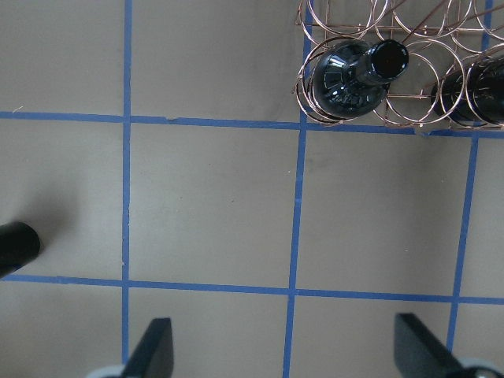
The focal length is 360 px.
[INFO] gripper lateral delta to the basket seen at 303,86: 4 centimeters to the right
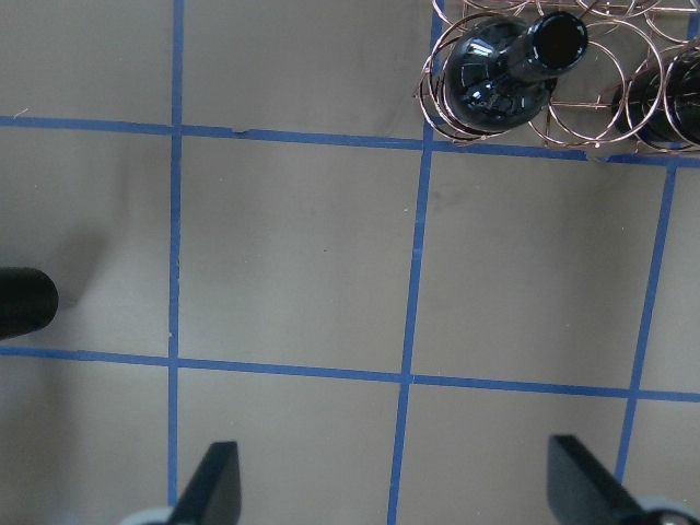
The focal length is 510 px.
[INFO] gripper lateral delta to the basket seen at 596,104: 22 centimeters to the right
